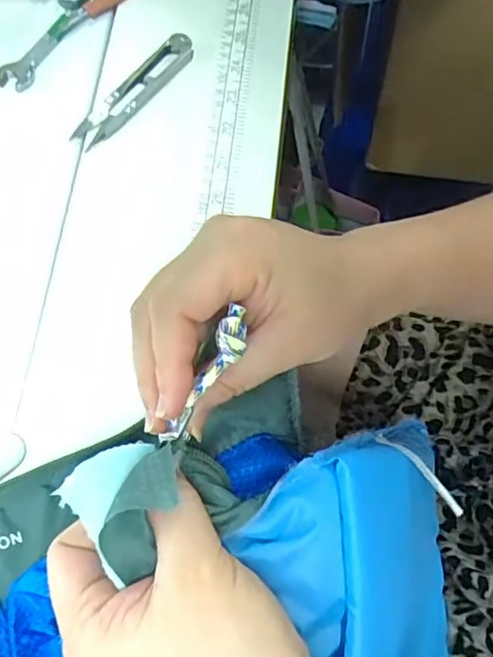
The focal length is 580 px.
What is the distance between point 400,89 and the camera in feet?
1.794

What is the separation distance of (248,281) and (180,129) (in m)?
0.200

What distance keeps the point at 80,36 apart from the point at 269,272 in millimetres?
305

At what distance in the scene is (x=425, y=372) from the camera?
0.461m

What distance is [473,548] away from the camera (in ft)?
1.248

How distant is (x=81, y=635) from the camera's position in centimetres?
19.1

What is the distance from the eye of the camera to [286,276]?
8.61 inches

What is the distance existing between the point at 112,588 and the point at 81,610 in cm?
1.2

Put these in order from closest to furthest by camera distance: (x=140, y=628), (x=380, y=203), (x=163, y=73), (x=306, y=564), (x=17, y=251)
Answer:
(x=140, y=628) → (x=306, y=564) → (x=17, y=251) → (x=163, y=73) → (x=380, y=203)

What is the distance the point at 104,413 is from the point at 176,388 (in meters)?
0.082

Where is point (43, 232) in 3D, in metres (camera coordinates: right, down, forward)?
(-0.121, -0.057, 0.353)

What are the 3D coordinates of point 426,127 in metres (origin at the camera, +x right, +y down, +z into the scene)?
(0.178, -0.198, 0.584)

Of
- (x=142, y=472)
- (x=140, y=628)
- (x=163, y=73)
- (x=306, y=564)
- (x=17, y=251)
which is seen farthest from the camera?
(x=163, y=73)

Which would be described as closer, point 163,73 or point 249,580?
point 249,580

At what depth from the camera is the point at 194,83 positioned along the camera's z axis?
0.395 metres

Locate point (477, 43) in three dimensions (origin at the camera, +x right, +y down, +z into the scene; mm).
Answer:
(191, -235, 491)

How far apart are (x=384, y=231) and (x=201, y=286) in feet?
0.346

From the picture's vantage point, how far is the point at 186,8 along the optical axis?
1.422 ft

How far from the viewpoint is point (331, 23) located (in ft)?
1.832

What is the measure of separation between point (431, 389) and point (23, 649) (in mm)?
336

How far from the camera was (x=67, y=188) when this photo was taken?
1.201ft

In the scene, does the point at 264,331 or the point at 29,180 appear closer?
the point at 264,331

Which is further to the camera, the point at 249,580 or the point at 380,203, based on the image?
the point at 380,203
